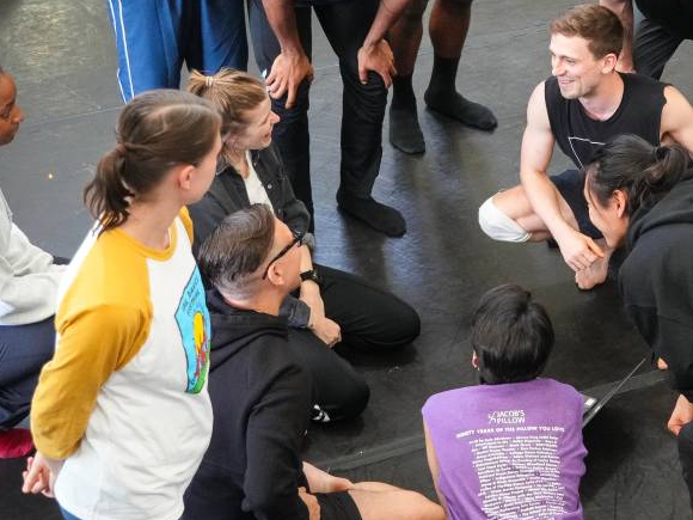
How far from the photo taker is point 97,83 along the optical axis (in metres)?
5.42

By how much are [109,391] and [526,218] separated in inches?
70.5

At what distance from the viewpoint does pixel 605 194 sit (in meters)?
3.19

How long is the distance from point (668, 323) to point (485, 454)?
451 millimetres

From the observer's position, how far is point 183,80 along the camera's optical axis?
490 cm

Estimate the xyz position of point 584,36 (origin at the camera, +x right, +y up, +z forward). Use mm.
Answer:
(578, 543, 3661)

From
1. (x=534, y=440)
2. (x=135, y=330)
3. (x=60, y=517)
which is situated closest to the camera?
(x=135, y=330)

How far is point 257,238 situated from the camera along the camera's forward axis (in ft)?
10.6

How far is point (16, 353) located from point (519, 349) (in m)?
1.32

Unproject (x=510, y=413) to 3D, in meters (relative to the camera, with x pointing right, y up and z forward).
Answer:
(0.34, -0.31, 3.12)

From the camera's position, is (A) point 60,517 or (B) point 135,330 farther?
(A) point 60,517

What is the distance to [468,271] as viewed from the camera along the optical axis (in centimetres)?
453

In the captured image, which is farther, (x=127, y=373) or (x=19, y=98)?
(x=19, y=98)

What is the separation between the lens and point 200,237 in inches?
149

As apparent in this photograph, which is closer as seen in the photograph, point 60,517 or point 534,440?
point 534,440

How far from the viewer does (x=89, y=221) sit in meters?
4.68

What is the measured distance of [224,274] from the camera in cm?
325

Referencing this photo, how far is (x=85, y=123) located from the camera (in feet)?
17.0

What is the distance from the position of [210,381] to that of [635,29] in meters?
1.83

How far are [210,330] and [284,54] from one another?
1225mm

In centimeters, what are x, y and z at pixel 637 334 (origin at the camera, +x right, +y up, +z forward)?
(83, -21, 431)

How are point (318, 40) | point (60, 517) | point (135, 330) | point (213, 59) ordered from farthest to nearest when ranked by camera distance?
point (318, 40) → point (213, 59) → point (60, 517) → point (135, 330)

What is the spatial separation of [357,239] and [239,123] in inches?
41.2
